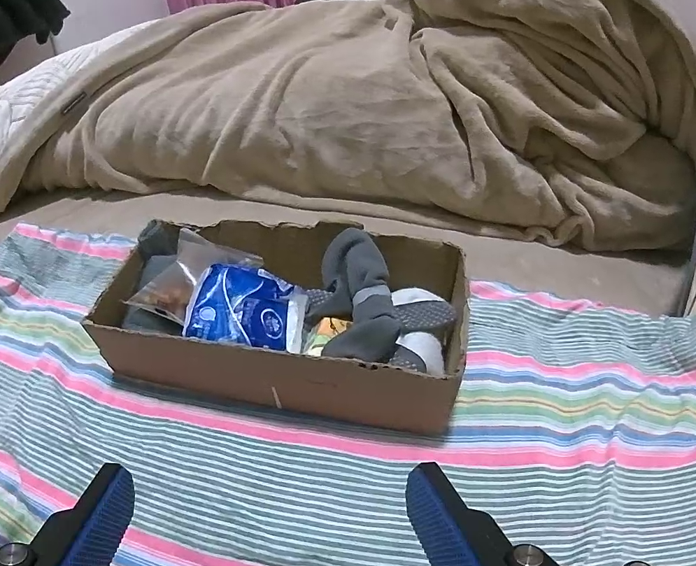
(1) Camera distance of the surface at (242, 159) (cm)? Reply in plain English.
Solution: Roughly 48.8 cm.
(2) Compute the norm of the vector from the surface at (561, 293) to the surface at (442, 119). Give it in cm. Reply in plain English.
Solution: Estimated: 21.4 cm.
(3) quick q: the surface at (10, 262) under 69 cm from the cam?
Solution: yep
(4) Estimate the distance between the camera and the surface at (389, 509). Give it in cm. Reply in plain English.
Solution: 21.7 cm, roughly.
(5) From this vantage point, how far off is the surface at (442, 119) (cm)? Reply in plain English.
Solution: The camera is 43.7 cm from the surface at (442, 119).
